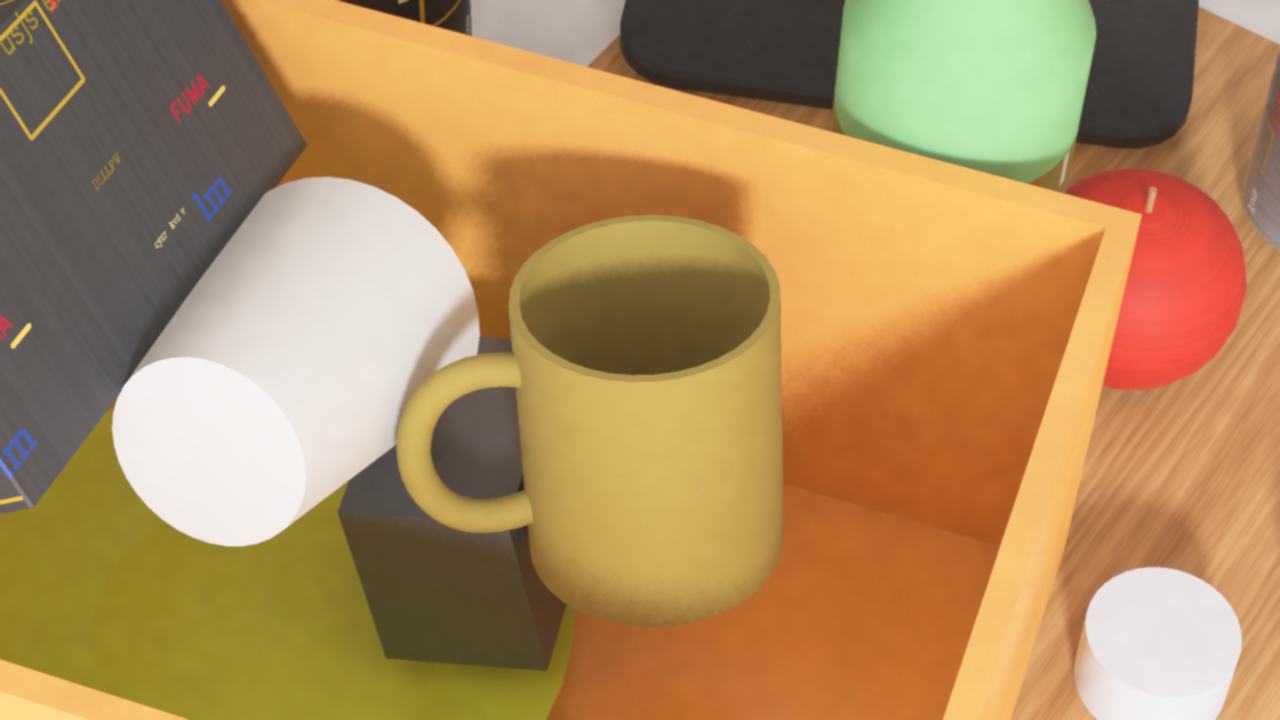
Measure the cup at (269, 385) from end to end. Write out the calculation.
Physical size ≈ 11.8 cm
Endpoints: (156, 513), (422, 216)
Size in pixels = √((422 − 156)² + (513 − 216)²) = 399 px
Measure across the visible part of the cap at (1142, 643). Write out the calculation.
Physical size ≈ 5.1 cm
Endpoints: (1079, 643), (1240, 643)
Size in pixels = 1240 − 1079 = 161 px
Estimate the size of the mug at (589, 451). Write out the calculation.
Physical size ≈ 11.4 cm
Endpoints: (587, 225), (591, 615)
Size in pixels = √((591 − 587)² + (615 − 225)²) = 390 px
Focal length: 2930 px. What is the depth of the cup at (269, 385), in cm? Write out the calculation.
Distance = focal length × physical size ÷ size in pixels = 2930 × 11.8 ÷ 399 = 86.7 cm
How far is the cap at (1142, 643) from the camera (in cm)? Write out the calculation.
Distance = focal length × physical size ÷ size in pixels = 2930 × 5.1 ÷ 161 = 92.8 cm
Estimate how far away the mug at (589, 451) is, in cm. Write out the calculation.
Distance = focal length × physical size ÷ size in pixels = 2930 × 11.4 ÷ 390 = 85.6 cm
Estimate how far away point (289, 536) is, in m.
0.98
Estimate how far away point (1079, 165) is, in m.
1.10
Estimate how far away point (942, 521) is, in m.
0.99
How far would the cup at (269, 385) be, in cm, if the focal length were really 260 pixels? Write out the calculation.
Distance = focal length × physical size ÷ size in pixels = 260 × 11.8 ÷ 399 = 7.7 cm
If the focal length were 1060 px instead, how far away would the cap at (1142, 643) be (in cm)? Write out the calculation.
Distance = focal length × physical size ÷ size in pixels = 1060 × 5.1 ÷ 161 = 33.6 cm
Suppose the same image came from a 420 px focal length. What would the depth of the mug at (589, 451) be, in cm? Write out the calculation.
Distance = focal length × physical size ÷ size in pixels = 420 × 11.4 ÷ 390 = 12.3 cm
